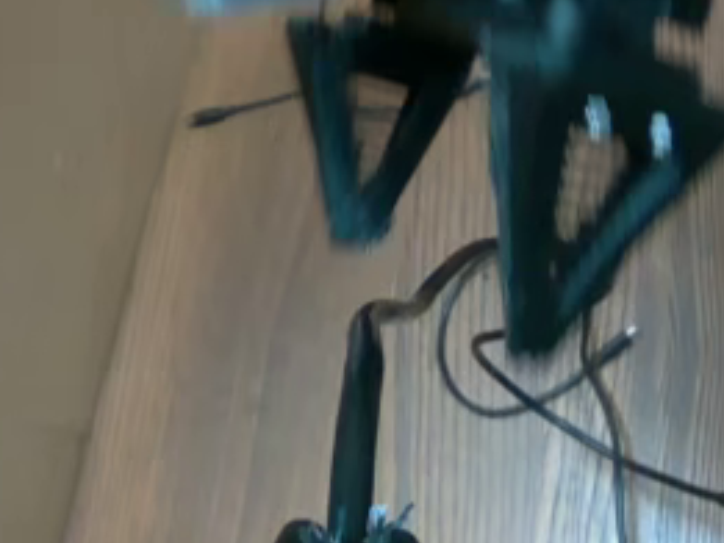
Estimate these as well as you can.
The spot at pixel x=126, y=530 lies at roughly 69.1 centimeters from the camera.
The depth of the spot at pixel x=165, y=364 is 73.5 centimeters.
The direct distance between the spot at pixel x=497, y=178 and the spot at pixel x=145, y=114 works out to 65.1 centimeters.
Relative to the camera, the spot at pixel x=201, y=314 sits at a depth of 74.0 centimeters.
